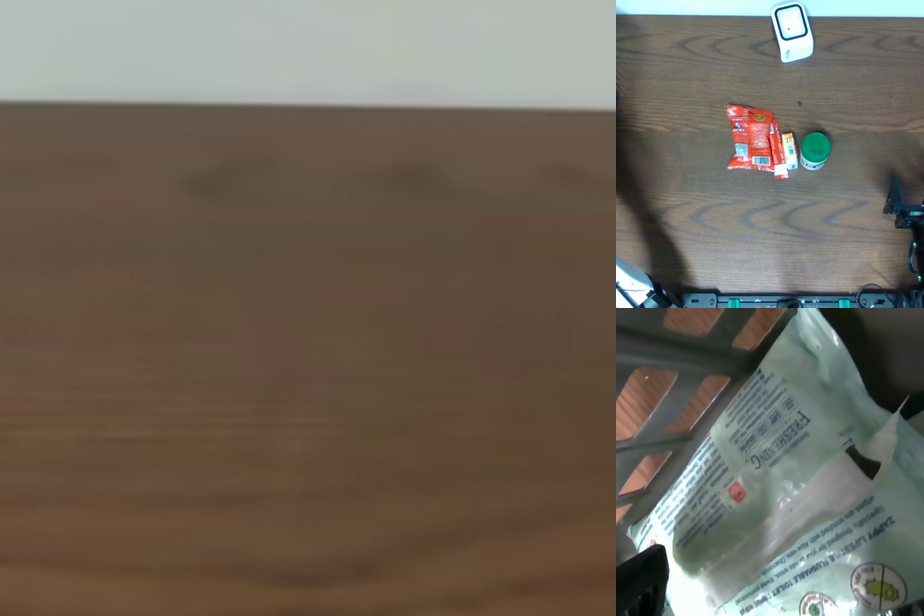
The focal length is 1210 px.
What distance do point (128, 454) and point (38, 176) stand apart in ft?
0.67

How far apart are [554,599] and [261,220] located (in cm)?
22.6

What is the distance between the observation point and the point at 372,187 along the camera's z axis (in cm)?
53.8

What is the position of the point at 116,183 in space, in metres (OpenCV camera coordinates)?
(-0.085, -0.055, 0.530)

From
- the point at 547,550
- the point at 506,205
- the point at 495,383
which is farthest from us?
the point at 506,205

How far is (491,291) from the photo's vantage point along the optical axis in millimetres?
467

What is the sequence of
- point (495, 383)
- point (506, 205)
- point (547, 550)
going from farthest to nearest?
point (506, 205), point (495, 383), point (547, 550)

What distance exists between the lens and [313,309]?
1.477 feet

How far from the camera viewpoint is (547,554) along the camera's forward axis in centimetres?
34.6

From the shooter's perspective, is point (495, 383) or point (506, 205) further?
point (506, 205)

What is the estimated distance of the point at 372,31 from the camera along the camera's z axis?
0.60m

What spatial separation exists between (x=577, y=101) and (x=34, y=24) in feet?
0.91

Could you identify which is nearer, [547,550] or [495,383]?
[547,550]

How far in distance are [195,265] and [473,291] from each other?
10.8 centimetres

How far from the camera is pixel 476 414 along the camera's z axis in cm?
40.1

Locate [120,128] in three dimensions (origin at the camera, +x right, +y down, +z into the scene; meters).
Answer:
(-0.092, -0.088, 0.581)

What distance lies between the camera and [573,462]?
0.38 metres

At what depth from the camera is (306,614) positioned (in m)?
0.32

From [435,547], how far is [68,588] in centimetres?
10.4

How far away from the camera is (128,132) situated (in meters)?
0.58

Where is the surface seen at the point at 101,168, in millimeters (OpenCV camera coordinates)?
(-94, -63, 540)

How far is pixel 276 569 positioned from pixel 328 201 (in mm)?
225
